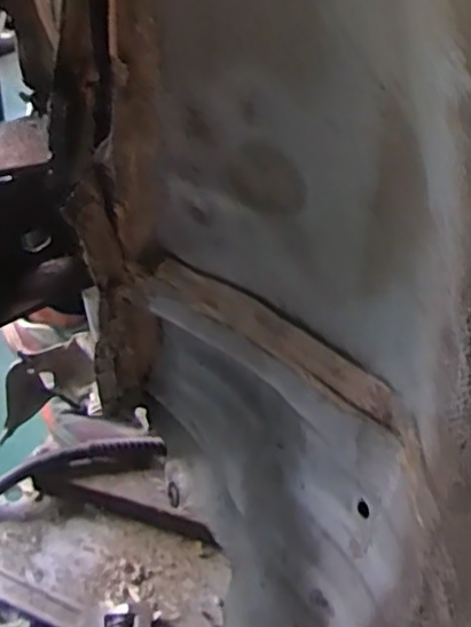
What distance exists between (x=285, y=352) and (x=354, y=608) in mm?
123

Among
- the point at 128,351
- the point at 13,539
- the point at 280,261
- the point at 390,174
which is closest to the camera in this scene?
the point at 390,174

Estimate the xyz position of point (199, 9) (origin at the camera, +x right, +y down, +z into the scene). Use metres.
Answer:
(-0.012, -0.106, 0.242)

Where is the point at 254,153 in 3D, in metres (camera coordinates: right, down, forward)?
(0.008, -0.065, 0.288)

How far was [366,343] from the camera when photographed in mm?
303

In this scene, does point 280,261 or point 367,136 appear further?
point 280,261

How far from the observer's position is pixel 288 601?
38.3cm

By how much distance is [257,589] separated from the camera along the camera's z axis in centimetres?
40.3

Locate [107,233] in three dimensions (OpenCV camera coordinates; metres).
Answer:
(-0.062, -0.039, 0.341)

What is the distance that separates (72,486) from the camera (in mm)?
857

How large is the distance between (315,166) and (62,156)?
0.10 metres

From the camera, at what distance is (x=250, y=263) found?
12.87 inches

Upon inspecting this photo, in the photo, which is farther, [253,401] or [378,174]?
[253,401]

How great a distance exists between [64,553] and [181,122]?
2.150ft

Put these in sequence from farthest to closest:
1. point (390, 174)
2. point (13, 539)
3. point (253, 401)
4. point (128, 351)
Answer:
point (13, 539), point (128, 351), point (253, 401), point (390, 174)

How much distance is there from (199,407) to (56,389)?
0.25 metres

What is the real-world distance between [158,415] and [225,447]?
8.4cm

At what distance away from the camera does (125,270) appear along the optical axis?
36.3cm

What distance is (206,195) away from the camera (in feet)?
1.03

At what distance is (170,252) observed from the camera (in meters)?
0.35

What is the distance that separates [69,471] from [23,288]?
49.1 cm

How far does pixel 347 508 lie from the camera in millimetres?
353

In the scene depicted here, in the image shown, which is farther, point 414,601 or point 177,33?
point 414,601
